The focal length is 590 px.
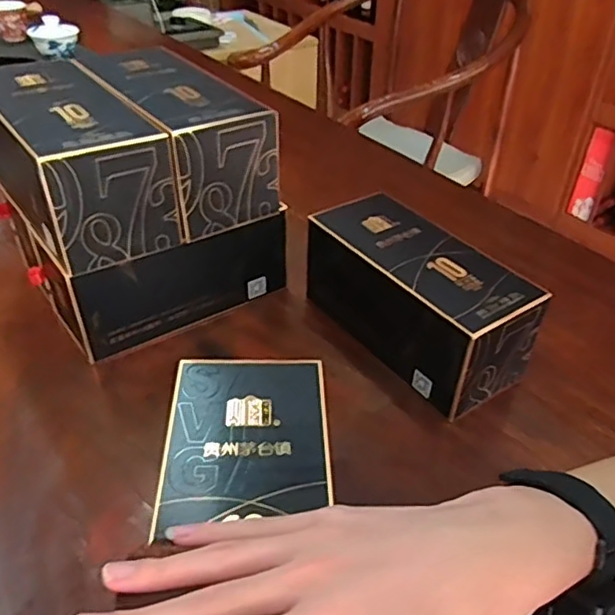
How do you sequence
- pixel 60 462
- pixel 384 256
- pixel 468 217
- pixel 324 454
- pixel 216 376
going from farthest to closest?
pixel 468 217 → pixel 384 256 → pixel 60 462 → pixel 216 376 → pixel 324 454

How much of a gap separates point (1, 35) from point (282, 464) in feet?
4.135

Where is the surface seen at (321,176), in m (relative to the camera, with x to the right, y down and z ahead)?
(0.020, -0.174, 0.814)

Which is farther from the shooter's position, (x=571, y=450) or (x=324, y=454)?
(x=571, y=450)

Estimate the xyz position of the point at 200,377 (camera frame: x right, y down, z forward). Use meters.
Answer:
(-0.068, 0.045, 0.380)

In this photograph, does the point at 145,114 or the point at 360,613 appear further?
the point at 145,114

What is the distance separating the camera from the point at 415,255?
0.506 metres

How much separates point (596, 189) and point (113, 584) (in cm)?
263.4

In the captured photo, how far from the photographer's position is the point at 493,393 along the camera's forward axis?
19.83 inches

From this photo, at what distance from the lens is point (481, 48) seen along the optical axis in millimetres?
1721

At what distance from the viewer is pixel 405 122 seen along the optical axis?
1.919 m

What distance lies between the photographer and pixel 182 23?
6.705 ft

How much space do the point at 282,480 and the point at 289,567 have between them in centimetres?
7.9

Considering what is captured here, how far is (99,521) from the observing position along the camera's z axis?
40.1 cm

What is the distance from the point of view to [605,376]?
534 millimetres

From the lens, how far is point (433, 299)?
1.518 feet

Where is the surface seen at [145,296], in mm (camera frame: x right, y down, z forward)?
(-186, -11, 697)

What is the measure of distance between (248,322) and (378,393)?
0.149 metres

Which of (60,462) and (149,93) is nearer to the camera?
(60,462)

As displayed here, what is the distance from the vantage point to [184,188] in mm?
484

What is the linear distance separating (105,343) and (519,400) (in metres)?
0.362

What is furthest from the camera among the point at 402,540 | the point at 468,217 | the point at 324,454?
the point at 468,217

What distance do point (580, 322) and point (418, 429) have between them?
239mm
